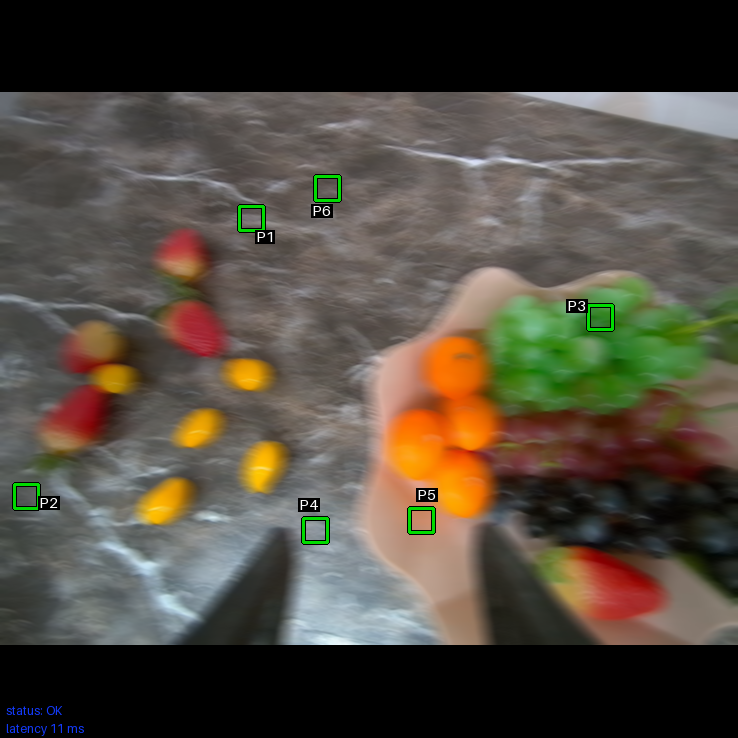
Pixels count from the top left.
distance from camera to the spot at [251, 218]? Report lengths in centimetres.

34.0

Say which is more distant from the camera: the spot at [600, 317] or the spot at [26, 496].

spot at [26, 496]

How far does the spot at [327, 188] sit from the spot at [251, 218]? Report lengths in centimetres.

8.7

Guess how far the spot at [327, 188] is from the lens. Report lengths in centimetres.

33.4

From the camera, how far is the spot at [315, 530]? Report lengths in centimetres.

26.0

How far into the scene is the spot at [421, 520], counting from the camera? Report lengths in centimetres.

21.7

